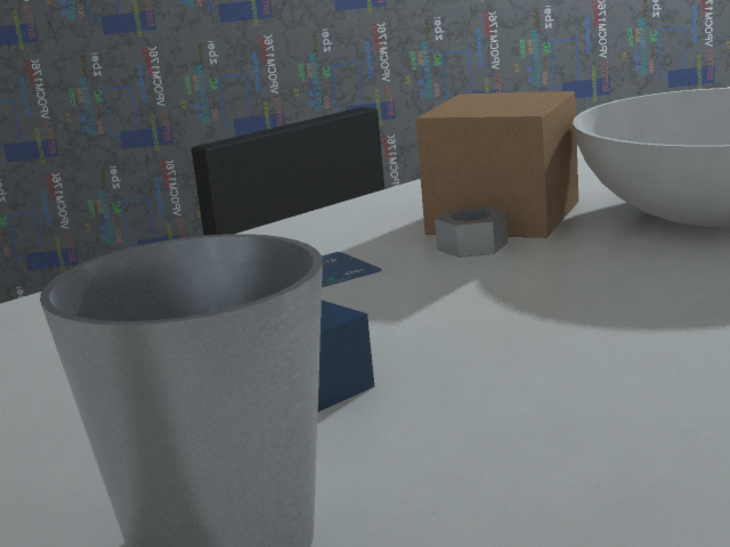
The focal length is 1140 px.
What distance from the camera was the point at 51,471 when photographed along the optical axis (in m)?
0.469

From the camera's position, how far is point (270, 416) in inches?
13.92

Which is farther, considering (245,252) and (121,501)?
(245,252)

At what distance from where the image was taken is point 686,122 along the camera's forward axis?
80.6 centimetres

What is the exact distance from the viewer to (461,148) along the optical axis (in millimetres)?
716

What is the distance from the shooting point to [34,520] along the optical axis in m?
0.431

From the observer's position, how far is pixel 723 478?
1.349 feet

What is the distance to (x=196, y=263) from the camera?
41.3 centimetres

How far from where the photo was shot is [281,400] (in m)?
0.355

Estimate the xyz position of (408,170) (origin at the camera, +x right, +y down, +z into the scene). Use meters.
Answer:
(0.114, -0.269, 2.966)

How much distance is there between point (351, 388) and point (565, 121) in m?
0.309

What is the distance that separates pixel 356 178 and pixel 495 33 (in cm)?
65.7

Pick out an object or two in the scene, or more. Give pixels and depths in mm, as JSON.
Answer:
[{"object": "cup", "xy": [199, 385], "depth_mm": 338}, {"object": "nut", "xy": [471, 231], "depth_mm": 687}, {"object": "bowl", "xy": [724, 170], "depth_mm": 640}, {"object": "box", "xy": [501, 158], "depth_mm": 708}]

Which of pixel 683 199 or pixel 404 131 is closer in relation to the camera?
pixel 683 199

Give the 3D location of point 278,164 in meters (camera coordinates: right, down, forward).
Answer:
(-0.178, -0.225, 2.358)

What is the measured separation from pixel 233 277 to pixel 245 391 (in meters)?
0.077

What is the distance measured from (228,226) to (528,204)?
1.640 meters

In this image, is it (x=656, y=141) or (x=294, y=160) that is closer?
(x=656, y=141)
